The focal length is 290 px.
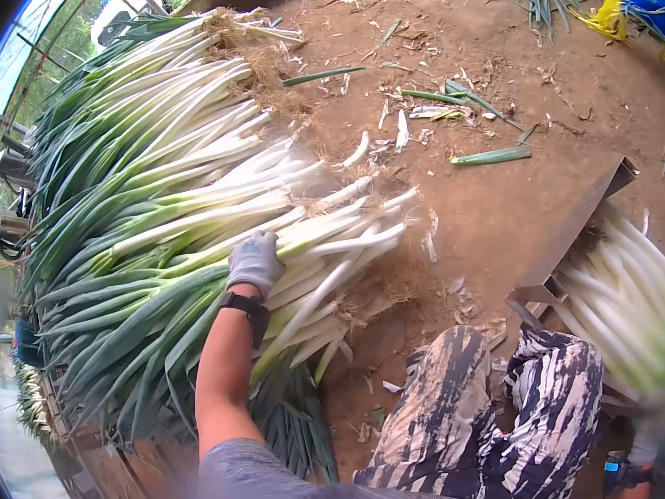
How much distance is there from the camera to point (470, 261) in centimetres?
65.7

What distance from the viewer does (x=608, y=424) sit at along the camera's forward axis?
0.391 meters

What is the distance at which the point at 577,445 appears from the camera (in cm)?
19.4

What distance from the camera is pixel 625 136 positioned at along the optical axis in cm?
50.0

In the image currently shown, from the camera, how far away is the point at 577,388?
8.48 inches

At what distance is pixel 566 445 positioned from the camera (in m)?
0.200

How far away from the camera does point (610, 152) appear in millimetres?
516

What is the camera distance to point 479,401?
318 mm

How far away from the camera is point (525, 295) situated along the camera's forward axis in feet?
1.374
